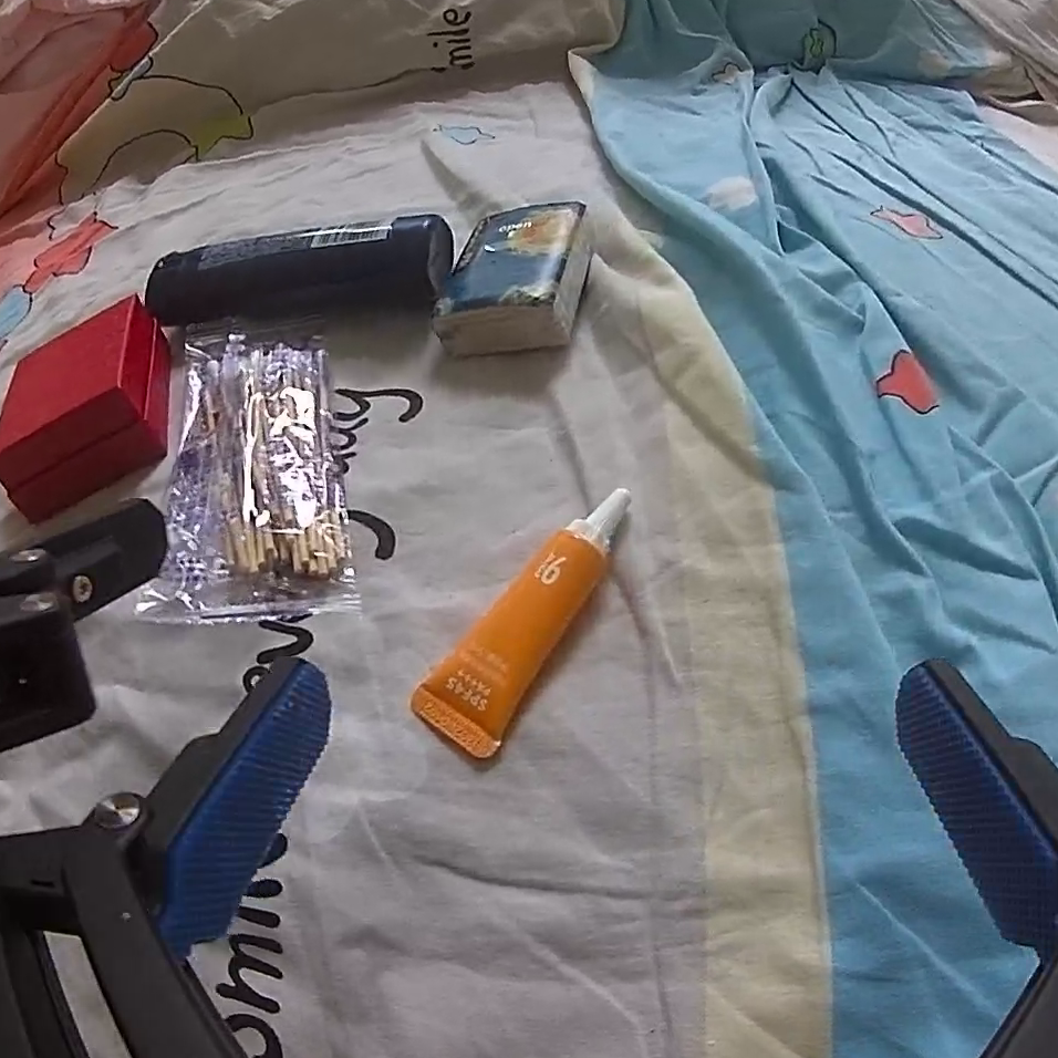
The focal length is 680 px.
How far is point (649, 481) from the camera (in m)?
0.18
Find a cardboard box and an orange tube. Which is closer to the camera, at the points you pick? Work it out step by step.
Cardboard box: pixel (84, 410), depth ≈ 17.6 cm
Orange tube: pixel (472, 694), depth ≈ 14.7 cm
Compare the depths: 14.7 < 17.6
Answer: orange tube
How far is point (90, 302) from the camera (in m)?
0.27
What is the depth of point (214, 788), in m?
0.07
